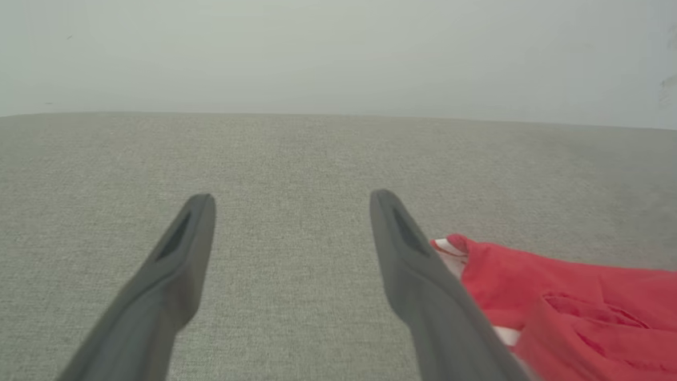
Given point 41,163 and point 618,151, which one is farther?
point 618,151

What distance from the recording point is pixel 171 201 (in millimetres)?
321

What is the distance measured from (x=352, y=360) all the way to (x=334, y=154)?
0.742 ft

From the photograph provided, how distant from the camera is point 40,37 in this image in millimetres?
576

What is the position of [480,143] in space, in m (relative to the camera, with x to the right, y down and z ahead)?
(0.162, -0.055, 0.462)

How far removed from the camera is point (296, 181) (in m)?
0.361

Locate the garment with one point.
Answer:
(634,349)

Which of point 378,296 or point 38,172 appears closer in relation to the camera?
point 378,296

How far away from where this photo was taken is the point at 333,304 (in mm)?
256

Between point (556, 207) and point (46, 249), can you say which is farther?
point (556, 207)

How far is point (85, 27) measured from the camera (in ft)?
1.892

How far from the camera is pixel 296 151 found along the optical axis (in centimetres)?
41.0

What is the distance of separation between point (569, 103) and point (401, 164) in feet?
1.752

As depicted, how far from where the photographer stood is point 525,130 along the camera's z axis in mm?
512

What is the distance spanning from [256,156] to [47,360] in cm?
24.1

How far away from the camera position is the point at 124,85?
63.5 cm

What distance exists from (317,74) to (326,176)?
0.345m

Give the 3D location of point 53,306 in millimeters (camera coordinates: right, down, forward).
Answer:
(-176, 72, 232)
